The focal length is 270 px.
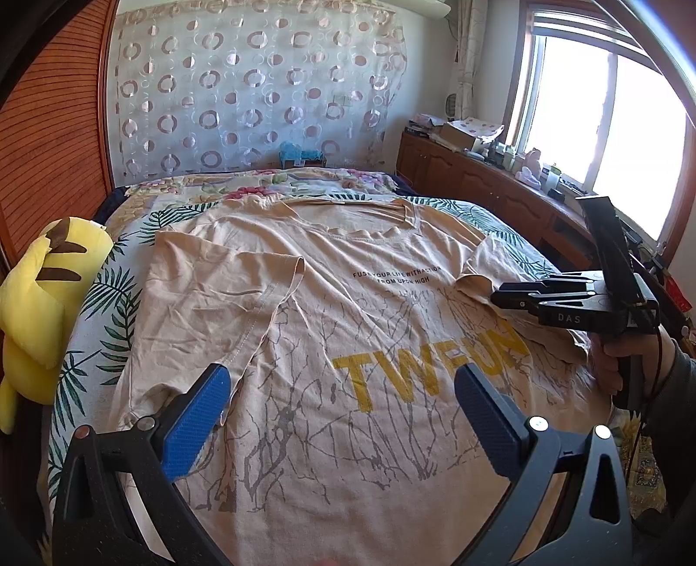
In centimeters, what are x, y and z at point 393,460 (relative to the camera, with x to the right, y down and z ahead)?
(3.0, 9.9, 13.5)

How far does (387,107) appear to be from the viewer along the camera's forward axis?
1.756m

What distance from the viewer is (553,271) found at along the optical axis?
1.164 feet

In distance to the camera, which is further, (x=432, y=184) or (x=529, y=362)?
(x=432, y=184)

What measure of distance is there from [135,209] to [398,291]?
3.323 ft

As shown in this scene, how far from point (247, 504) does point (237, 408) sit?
0.200 ft

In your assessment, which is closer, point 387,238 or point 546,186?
point 387,238

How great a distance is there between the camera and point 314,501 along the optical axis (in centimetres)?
11.2

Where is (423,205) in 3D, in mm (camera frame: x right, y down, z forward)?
(133, -142, 406)

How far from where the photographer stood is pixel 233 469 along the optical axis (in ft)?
0.385

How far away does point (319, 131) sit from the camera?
1779 millimetres

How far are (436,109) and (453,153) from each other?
77.0 centimetres

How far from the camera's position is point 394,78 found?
160.4 cm

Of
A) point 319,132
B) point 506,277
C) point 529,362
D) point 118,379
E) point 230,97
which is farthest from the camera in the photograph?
point 319,132

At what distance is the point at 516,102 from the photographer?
126.5cm

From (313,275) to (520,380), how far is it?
21.2cm

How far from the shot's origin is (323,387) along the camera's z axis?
0.557 feet

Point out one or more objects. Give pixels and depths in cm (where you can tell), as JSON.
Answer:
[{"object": "wooden cabinet", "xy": [487, 192], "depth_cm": 135.6}, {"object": "sheer curtain", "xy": [257, 92], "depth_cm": 142.9}, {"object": "beige T-shirt", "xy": [348, 314], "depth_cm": 22.3}, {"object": "yellow plush toy", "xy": [48, 288]}]
